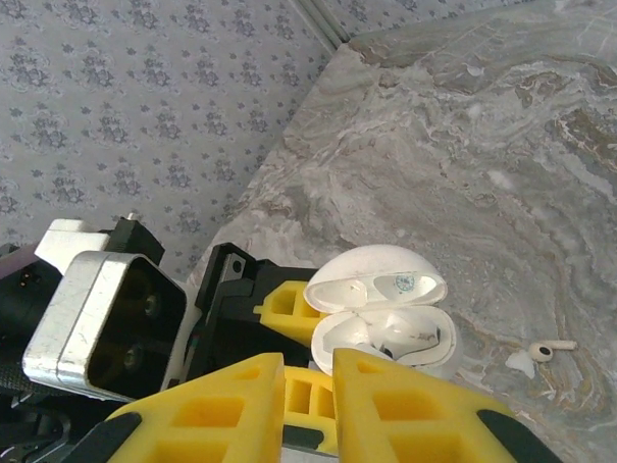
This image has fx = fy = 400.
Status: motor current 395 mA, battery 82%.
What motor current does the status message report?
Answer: 395 mA
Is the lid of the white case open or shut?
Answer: The lid is open.
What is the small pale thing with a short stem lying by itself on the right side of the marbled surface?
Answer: It is a wireless earbud.
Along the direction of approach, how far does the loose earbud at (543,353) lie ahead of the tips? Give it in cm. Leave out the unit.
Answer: 15.0
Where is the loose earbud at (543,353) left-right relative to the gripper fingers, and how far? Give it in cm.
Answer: right 17.5
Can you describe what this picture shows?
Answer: Yellow gripper fingers are near a white earbud case on a grey and brown marble-patterned surface, with a small earbud lying to the right and floral-patterned material in the background.
